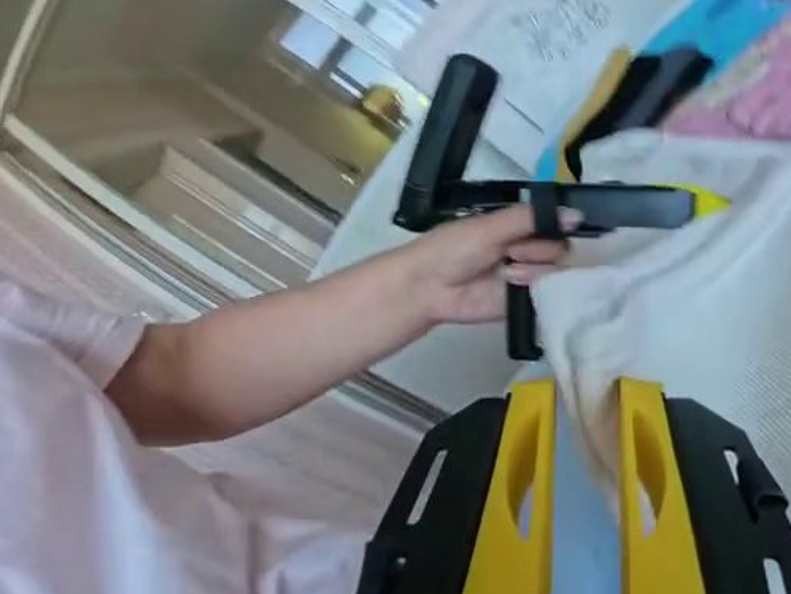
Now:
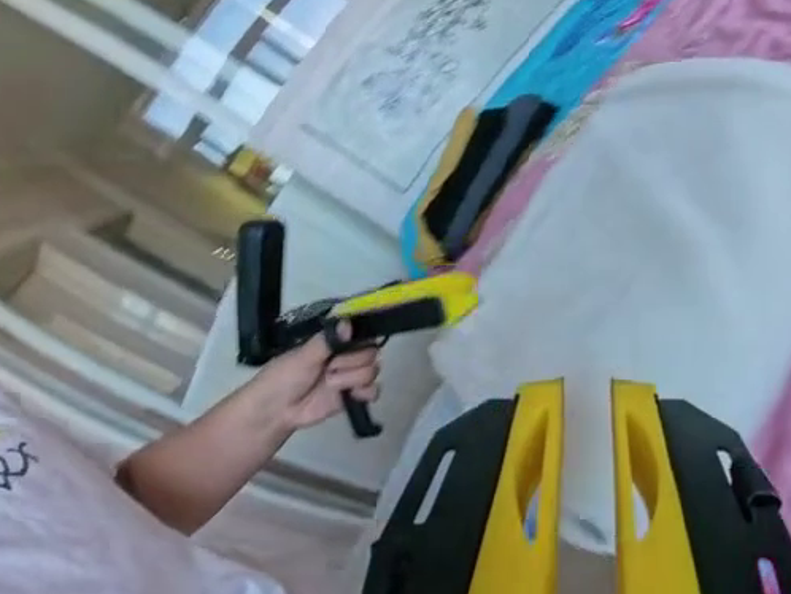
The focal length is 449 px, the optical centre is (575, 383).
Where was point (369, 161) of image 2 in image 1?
[509, 98]
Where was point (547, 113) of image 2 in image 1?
[703, 65]
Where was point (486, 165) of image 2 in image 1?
[637, 105]
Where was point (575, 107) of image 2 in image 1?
[735, 61]
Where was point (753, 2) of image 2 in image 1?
out of view
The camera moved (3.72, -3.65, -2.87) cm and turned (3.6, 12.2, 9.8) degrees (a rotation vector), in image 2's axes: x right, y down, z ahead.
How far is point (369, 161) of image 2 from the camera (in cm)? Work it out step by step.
Match in image 1: (509, 98)
Lens distortion: too large to triangulate
Depth by eye ≈ 104.2 cm
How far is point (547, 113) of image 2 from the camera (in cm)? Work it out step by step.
Match in image 1: (703, 65)
Lens distortion: too large to triangulate
Depth by eye ≈ 75.7 cm
